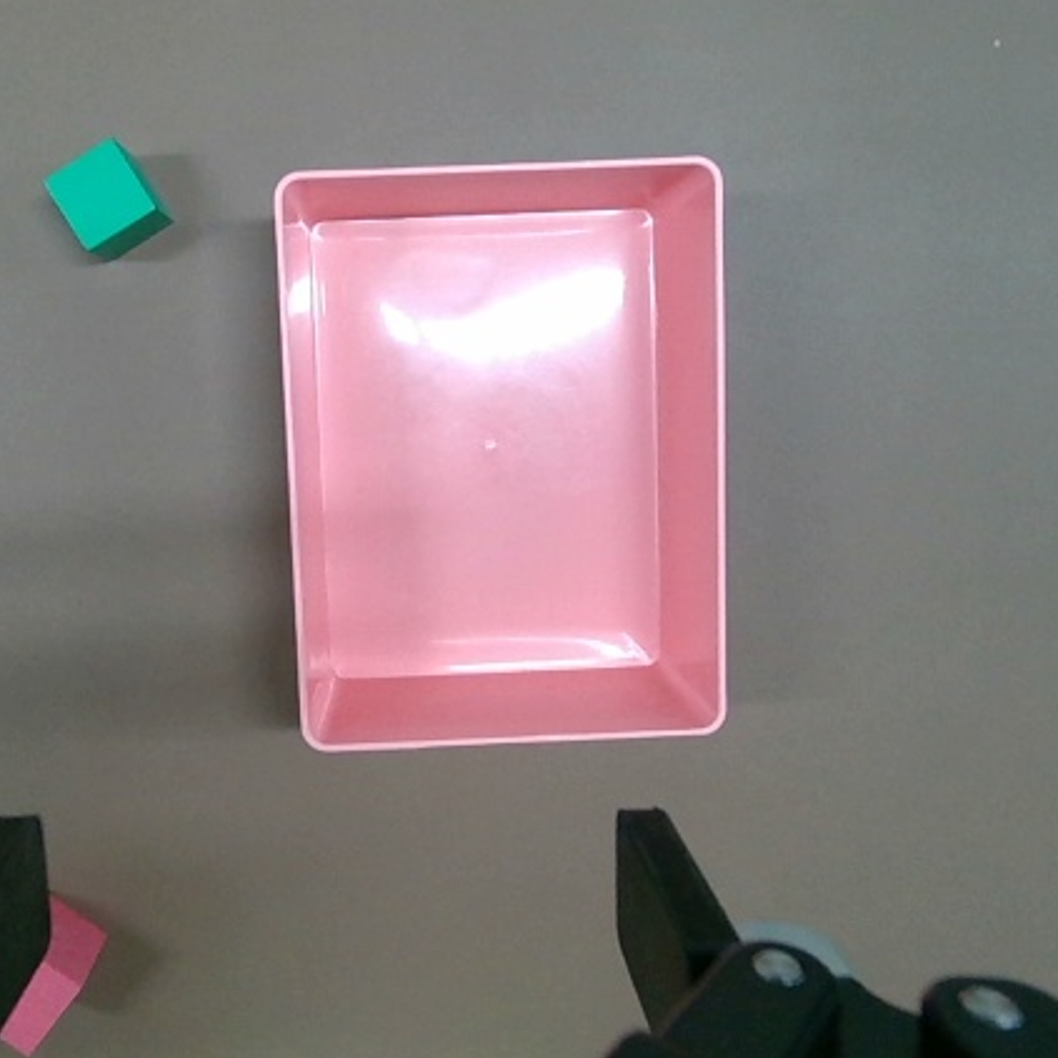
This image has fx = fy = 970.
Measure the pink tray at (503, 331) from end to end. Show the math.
Actual size ~ 32.5 cm
Opposite edges: (496, 165), (517, 738)
Size in pixels = sqrt((517 - 496)**2 + (738 - 165)**2) = 573 px
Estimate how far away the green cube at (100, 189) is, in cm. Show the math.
Actual size ~ 6.0 cm
Opposite edges: (80, 158), (137, 247)
Size in pixels = sqrt((137 - 80)**2 + (247 - 158)**2) = 106 px
Depth = focal length * actual size / size in pixels = 970 * 6.0 / 106 = 54.9 cm
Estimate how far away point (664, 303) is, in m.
0.61
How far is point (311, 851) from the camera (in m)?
0.66
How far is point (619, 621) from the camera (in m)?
0.64
